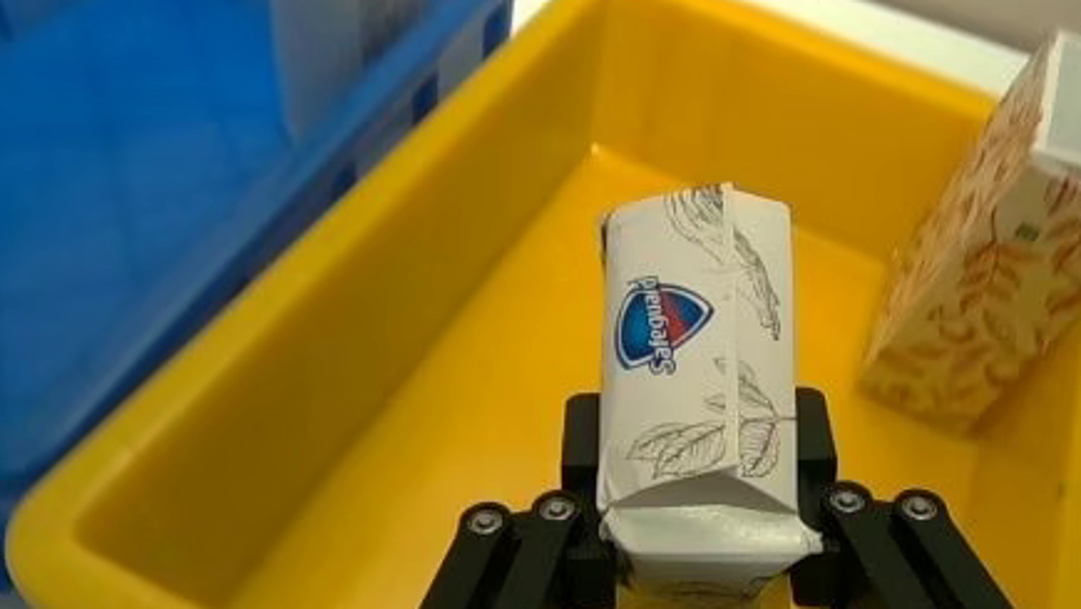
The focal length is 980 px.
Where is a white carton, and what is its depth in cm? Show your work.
Position in the image: (697, 495)
Endpoints: (678, 191), (715, 592)
Apparent size = √((715 − 678)² + (592 − 191)²) = 403 px
Real size ≈ 6.8 cm
Distance from the camera = focal length × real size ÷ apparent size = 980 × 6.8 ÷ 403 = 16.5 cm
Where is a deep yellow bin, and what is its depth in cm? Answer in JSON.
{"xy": [239, 543], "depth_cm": 21.5}
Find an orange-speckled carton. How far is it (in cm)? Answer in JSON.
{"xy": [1054, 197], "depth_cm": 22.4}
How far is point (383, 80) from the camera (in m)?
0.252
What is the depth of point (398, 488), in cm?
25.0
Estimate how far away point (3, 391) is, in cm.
24.9
